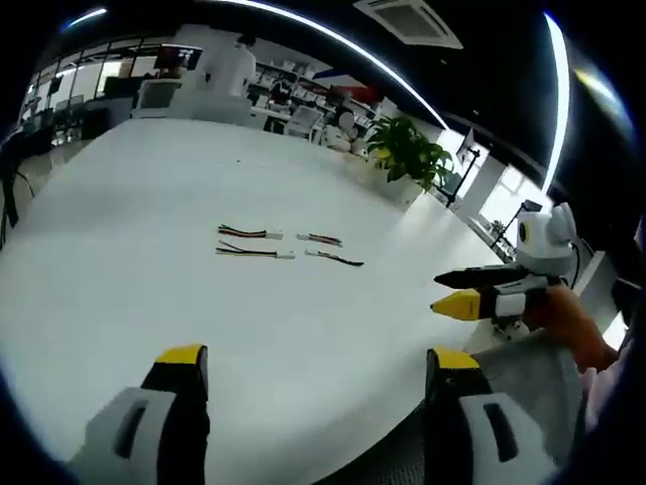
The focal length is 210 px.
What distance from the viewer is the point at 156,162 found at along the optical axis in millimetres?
326

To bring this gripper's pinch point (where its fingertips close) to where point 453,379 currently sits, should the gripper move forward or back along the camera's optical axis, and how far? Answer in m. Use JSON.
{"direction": "back", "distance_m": 0.051}

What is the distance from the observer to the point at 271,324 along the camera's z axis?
19.0cm

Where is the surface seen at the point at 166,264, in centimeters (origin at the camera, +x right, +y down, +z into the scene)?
(-16.7, 1.5, 18.2)

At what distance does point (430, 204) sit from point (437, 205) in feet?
0.679

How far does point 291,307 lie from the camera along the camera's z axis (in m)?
0.216

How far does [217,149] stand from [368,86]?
623.1cm

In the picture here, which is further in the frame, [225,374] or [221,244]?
[221,244]

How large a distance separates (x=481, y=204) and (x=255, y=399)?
18.513 ft

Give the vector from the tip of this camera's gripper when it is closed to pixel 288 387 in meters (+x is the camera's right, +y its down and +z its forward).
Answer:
(-0.025, 0.063, 0.023)

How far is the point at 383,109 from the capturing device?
521.4cm

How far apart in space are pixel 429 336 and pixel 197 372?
294mm

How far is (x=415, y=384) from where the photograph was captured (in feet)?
0.621

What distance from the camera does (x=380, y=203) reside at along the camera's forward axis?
663mm

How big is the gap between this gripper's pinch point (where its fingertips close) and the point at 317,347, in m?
0.079

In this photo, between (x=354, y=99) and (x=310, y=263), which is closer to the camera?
(x=310, y=263)

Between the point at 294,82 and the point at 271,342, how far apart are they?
236.32 inches

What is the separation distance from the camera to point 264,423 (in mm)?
114

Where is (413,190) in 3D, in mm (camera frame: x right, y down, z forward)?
(339, -221, 715)

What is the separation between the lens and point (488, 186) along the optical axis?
384.8 centimetres

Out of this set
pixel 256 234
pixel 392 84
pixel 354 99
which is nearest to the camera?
pixel 256 234

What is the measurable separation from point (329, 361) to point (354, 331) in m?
0.052

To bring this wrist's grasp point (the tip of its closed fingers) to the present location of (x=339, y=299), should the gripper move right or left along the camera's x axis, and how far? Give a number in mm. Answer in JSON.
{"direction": "right", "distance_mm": 24}

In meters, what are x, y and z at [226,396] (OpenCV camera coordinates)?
(-0.072, 0.110, 0.120)

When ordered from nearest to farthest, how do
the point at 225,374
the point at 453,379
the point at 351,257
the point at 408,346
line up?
1. the point at 453,379
2. the point at 225,374
3. the point at 408,346
4. the point at 351,257

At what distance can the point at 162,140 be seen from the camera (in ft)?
1.387

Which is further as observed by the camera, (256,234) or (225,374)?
(256,234)
